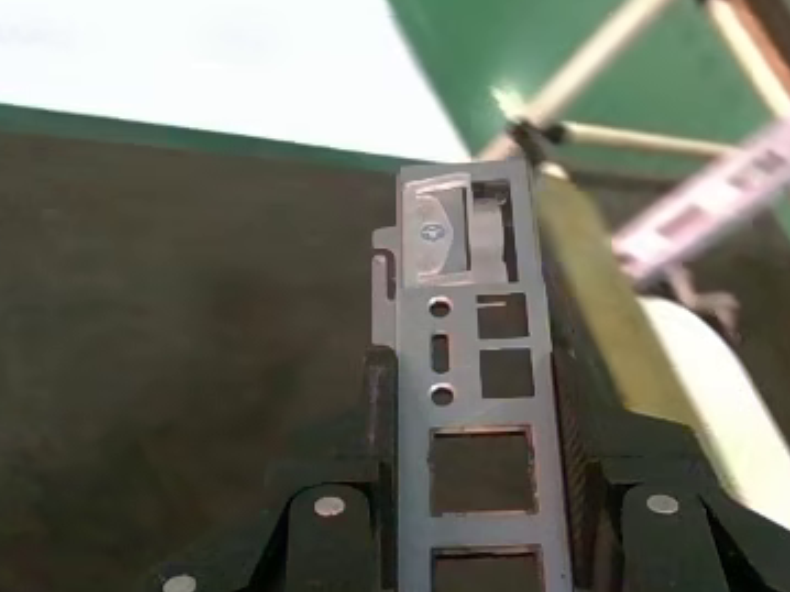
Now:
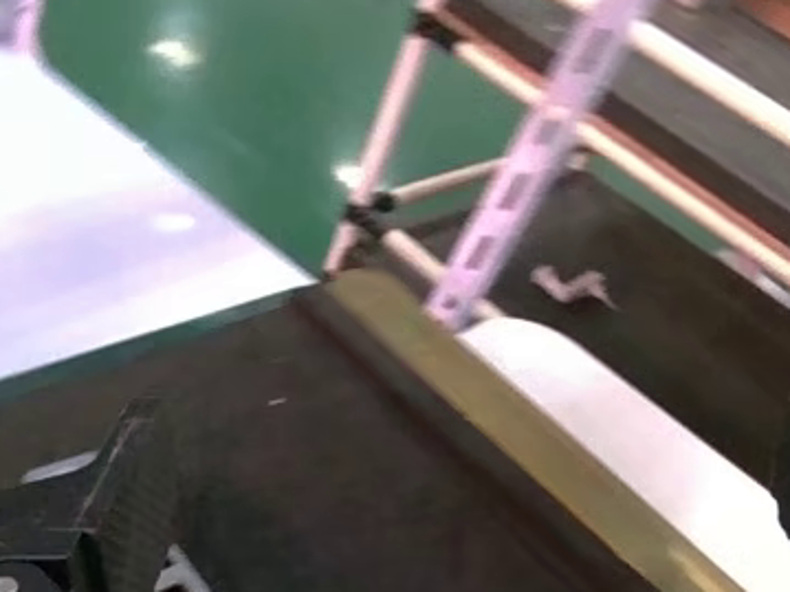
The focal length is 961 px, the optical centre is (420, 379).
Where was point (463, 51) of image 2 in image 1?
[717, 10]
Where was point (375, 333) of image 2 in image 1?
[555, 256]
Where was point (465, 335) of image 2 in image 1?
[644, 301]
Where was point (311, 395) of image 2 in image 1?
hidden
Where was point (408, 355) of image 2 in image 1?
[584, 298]
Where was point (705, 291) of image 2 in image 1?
out of view
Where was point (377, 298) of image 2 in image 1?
[570, 217]
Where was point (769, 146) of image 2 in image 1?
out of view
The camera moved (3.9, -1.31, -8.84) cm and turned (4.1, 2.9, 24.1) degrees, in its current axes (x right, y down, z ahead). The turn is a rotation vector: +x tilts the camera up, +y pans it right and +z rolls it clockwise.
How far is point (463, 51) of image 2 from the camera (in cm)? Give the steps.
Same point in image 1: (717, 10)
Lens distortion: small
Without the rotation = (717, 10) rotated by (-4.1, -2.9, -24.1) degrees = (503, 13)
Shift in x = 503 - 463 = 40 px
Pixels from centre = 503 - 420 = 83 px
Depth = (focal length * move right - pixels from centre * move ahead) / shift = (961 * 3.9 - 83 * (-8.84)) / 40 = (3747.9 - (-733.72)) / 40 = 4481.62 / 40 = 112.0 cm
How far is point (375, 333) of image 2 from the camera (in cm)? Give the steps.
Same point in image 1: (555, 256)
Lens distortion: small
Without the rotation = (555, 256) rotated by (-4.1, -2.9, -24.1) degrees = (459, 290)
Shift in x = 459 - 375 = 84 px
Pixels from centre = 459 - 420 = 39 px
Depth = (focal length * move right - pixels from centre * move ahead) / shift = (961 * 3.9 - 39 * (-8.84)) / 84 = (3747.9 - (-344.76)) / 84 = 4092.66 / 84 = 48.7 cm
